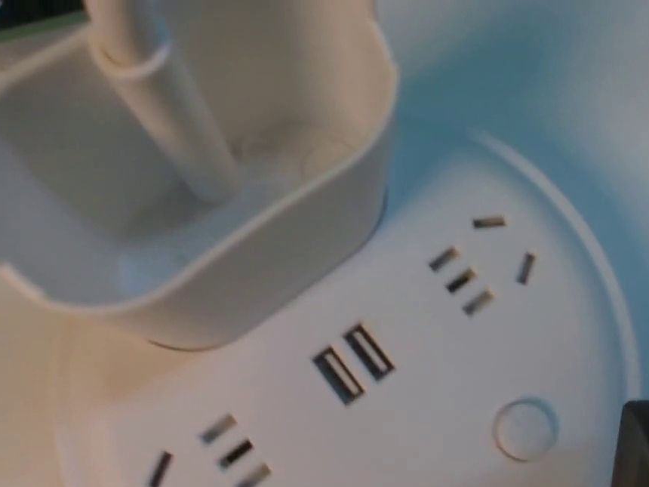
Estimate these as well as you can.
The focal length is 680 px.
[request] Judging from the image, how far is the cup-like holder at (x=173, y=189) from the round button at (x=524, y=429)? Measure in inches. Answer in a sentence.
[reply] As the crow flies, the cup-like holder to the round button is 3.5 in.
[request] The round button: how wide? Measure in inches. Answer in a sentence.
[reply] A gripper closing on the round button needs an opening of about 0.5 in.
